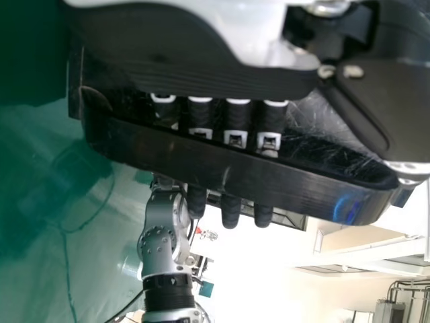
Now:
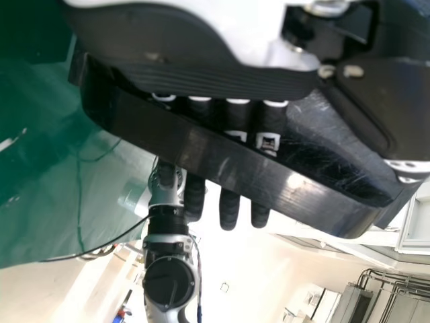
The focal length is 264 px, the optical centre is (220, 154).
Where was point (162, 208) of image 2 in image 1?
[157, 279]
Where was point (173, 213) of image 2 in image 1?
[171, 284]
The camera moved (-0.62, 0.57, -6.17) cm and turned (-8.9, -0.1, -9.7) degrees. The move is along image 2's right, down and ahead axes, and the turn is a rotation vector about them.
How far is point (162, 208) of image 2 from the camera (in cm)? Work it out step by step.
Match in image 1: (157, 279)
Lens distortion: too large to triangulate
Depth ≈ 33.1 cm
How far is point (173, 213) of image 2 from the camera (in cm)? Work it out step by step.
Match in image 1: (171, 284)
Lens distortion: too large to triangulate
Depth ≈ 32.9 cm
